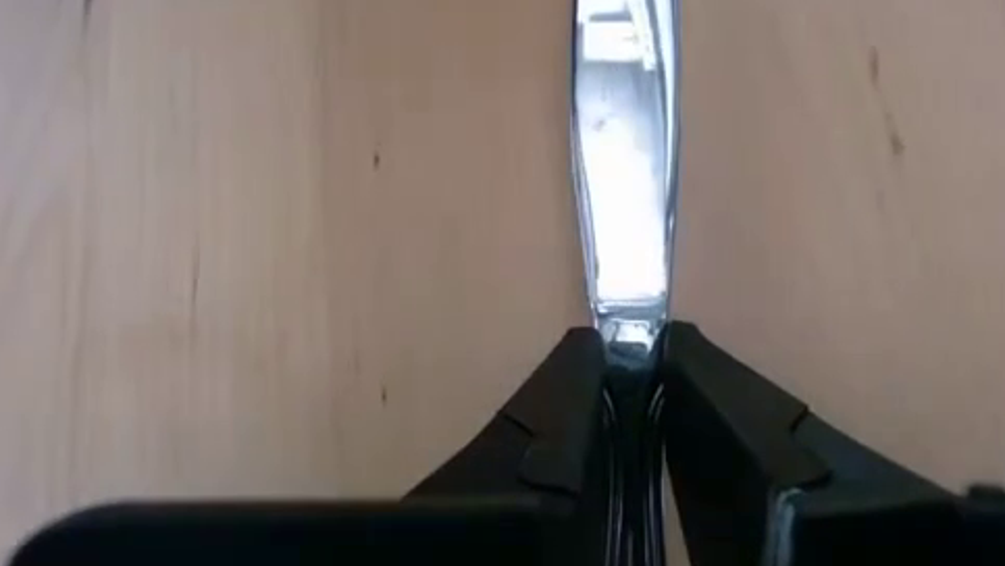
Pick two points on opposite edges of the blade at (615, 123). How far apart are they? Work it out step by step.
True size ≈ 1.7 cm
Endpoints: (573, 123), (677, 123)
Apparent size = 677 - 573 = 104 px
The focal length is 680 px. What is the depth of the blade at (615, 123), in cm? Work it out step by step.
Depth = focal length * true size / apparent size = 680 * 1.7 / 104 = 11.1 cm
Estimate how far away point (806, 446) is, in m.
0.07
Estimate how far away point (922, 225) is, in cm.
12.9
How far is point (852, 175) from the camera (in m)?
0.13
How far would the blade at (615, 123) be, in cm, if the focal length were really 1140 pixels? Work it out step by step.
Depth = focal length * true size / apparent size = 1140 * 1.7 / 104 = 18.6 cm
